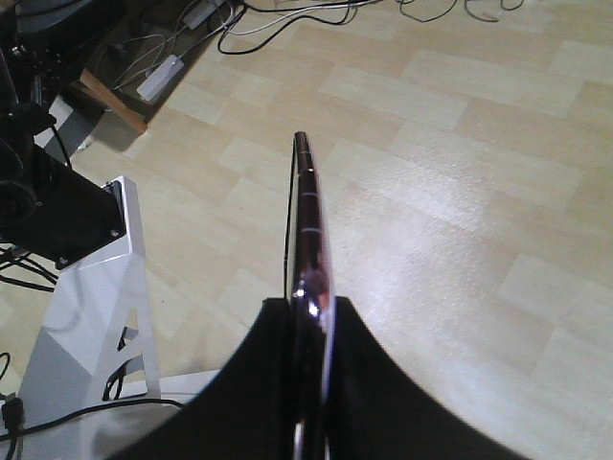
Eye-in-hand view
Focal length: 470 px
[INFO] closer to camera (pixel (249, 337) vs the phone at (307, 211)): pixel (249, 337)
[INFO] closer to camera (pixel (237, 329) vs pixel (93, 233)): pixel (93, 233)
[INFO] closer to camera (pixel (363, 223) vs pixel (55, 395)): pixel (55, 395)
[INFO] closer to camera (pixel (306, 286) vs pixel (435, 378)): pixel (306, 286)
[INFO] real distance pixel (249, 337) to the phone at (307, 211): 49 mm
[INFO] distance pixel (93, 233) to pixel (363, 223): 872 mm
